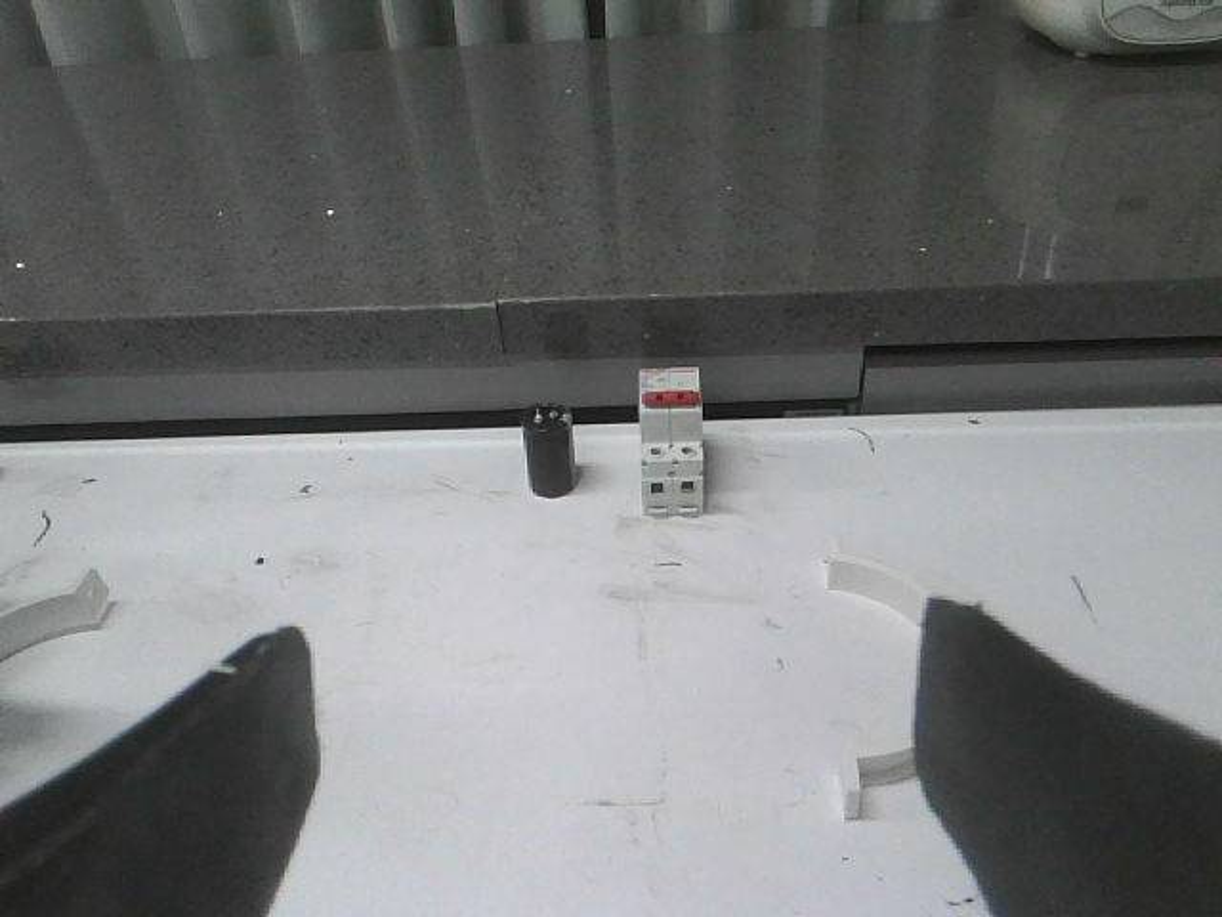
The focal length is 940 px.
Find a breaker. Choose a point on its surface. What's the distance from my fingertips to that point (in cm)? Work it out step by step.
Where the fingertips would meet: pixel (629, 694), depth ≈ 11.7 cm
Breaker: pixel (673, 405), depth ≈ 51.5 cm
Ahead = object depth − fingertip depth = 51.5 − 11.7 = 39.8 cm
Right of the fingertips ≈ 3.4 cm
Down from the fingertips ≈ -4.9 cm
Total distance = √(ahead² + right² + down²) = √(39.8² + 3.4² + (-4.9)²) = 40.2 cm
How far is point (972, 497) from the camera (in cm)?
54.2
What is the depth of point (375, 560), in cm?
53.3
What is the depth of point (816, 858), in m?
0.376
